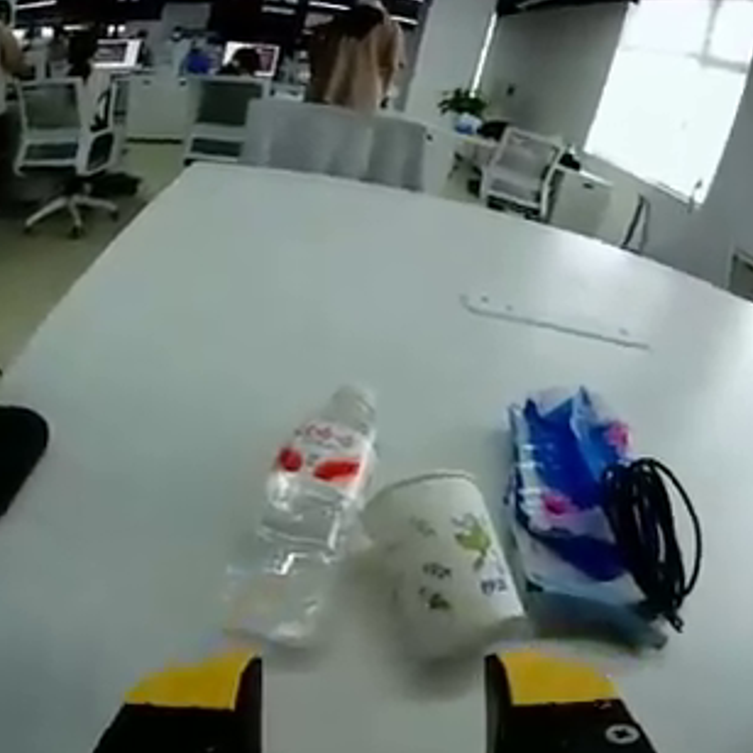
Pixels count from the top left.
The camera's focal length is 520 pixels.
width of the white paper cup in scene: 55 mm
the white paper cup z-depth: 236 mm
